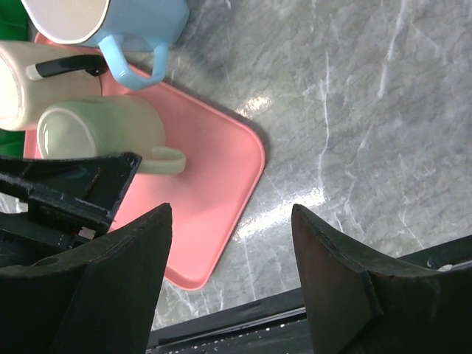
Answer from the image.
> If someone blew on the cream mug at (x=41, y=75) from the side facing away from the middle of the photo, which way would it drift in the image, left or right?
right
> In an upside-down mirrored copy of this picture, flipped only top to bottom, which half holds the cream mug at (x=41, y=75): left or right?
left
